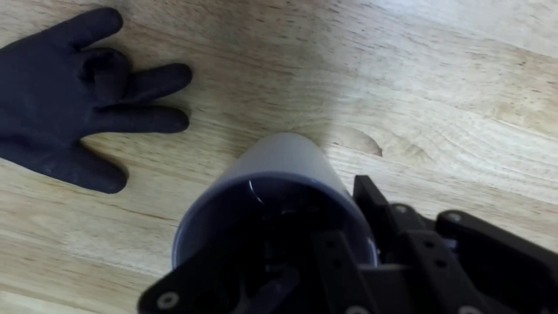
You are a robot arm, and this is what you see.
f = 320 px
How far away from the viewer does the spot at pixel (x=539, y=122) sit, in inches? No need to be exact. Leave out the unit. 10
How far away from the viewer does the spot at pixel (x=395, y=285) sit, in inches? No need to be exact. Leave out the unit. 4
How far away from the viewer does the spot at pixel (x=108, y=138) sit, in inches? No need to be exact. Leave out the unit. 10
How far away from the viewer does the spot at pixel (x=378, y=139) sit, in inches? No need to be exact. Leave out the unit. 10
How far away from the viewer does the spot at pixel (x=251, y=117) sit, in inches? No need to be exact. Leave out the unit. 10
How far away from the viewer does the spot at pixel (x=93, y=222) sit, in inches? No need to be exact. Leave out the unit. 10
